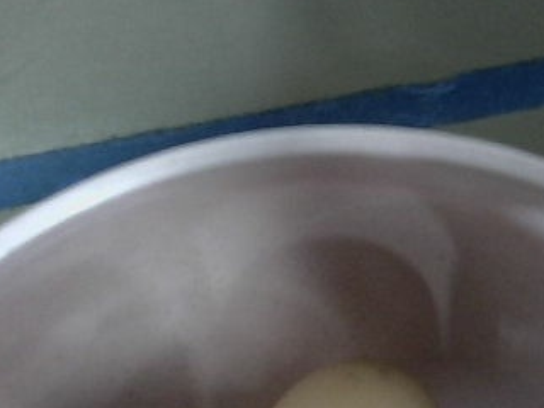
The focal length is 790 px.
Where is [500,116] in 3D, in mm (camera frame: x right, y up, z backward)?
(48, 18, -163)

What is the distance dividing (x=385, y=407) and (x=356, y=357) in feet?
0.079

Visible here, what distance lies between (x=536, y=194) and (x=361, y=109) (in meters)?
0.039

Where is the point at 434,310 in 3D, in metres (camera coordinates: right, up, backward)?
(0.033, -0.022, -0.161)

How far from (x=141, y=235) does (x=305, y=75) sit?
1.88 inches

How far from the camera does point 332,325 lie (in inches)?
6.35

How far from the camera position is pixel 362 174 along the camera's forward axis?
5.69 inches

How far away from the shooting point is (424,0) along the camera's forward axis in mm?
161

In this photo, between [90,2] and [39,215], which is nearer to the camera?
[39,215]

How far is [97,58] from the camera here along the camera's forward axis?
0.161 m

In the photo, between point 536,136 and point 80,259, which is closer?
point 80,259

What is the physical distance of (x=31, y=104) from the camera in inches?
6.37

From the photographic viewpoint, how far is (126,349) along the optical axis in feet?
0.506

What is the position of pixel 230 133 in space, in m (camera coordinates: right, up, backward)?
(-0.009, 0.015, -0.163)

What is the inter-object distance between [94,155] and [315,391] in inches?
2.59

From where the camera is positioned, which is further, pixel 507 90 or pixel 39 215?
pixel 507 90

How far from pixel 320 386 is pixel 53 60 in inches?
3.31

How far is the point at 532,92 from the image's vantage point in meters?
0.163

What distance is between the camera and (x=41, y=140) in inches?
6.39

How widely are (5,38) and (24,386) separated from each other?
0.228 ft

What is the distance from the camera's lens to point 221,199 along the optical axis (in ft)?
0.477
